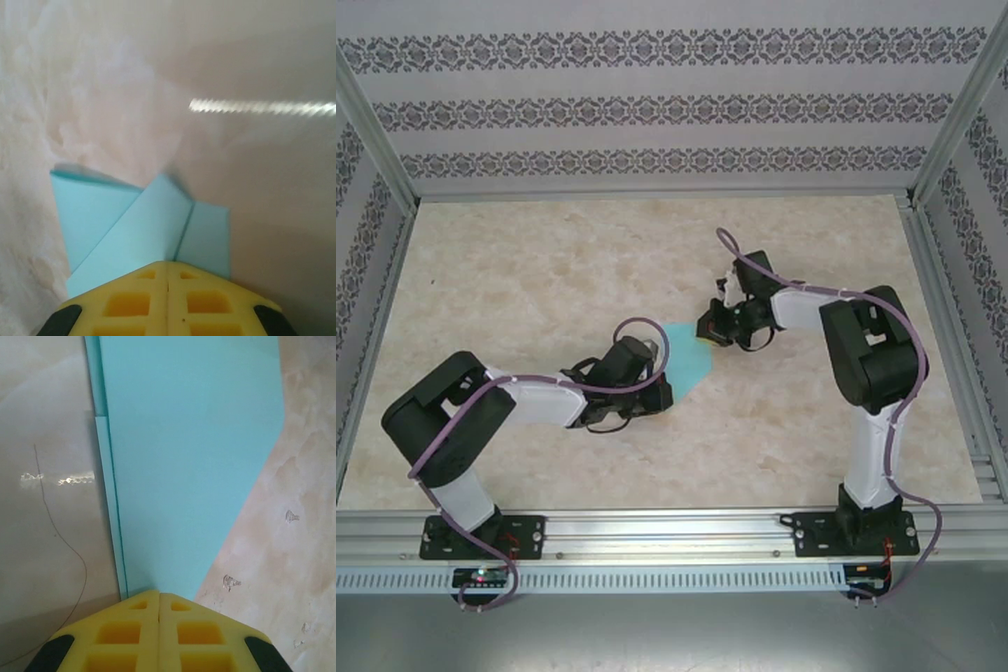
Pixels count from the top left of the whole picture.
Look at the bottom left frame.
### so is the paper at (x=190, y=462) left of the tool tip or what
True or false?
false

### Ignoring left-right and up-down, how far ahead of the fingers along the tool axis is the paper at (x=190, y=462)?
Close to 0.028m.

